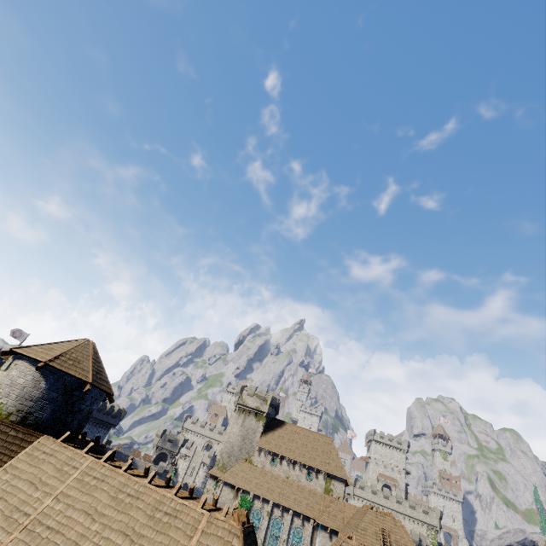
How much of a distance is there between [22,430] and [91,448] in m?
3.27

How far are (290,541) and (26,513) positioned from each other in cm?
3988

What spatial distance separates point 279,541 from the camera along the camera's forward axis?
37.1 meters

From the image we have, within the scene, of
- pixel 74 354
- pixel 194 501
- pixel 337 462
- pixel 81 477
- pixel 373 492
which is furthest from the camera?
pixel 373 492

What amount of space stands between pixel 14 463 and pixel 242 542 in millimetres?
10460

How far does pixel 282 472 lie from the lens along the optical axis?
44156 millimetres

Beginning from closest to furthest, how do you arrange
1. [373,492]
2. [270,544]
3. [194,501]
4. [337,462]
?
[194,501] < [270,544] < [337,462] < [373,492]

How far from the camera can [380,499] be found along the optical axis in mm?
68875

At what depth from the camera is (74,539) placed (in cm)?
975

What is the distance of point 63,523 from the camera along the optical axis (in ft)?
33.3

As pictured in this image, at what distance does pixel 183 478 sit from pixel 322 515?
50427 mm

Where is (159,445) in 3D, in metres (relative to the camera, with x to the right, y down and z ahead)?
(-26.04, 39.49, 62.41)

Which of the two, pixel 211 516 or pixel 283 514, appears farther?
pixel 283 514

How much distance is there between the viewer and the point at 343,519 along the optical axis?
36.0m

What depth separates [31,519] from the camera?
10.1 metres

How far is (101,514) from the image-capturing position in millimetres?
10547

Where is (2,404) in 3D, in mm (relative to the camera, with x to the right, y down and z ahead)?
(-13123, 6386, 13227)

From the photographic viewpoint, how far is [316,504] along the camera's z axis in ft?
130

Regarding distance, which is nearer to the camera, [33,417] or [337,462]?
[33,417]

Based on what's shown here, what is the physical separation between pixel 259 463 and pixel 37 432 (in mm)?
40698

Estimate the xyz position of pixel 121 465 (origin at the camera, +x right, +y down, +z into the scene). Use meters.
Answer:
(-7.73, 9.82, 13.94)

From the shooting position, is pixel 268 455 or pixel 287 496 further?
pixel 268 455

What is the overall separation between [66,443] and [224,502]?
36.8 meters
